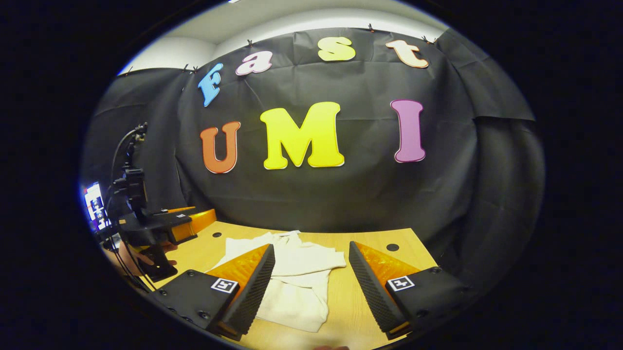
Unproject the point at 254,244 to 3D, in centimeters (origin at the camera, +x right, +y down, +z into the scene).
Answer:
(-25.0, 32.4, 59.7)

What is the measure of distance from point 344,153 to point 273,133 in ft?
1.08

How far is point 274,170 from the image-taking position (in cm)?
69.9

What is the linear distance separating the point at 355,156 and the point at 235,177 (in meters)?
0.60

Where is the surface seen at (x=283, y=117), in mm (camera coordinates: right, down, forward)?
(-127, -314, 640)

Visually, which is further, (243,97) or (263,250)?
(243,97)

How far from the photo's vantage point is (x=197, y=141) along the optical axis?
0.77 meters

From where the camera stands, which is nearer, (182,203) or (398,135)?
(398,135)

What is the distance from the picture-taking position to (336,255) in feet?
1.66

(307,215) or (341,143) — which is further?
(307,215)

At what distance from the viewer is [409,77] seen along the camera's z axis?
0.48m

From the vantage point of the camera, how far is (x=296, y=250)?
555 mm

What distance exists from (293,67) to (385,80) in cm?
46.1

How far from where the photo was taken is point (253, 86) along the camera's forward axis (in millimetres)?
644

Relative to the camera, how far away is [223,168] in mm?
761

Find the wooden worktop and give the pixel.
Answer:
[370, 243]

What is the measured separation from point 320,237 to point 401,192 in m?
0.42

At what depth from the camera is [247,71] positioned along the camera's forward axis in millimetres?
633
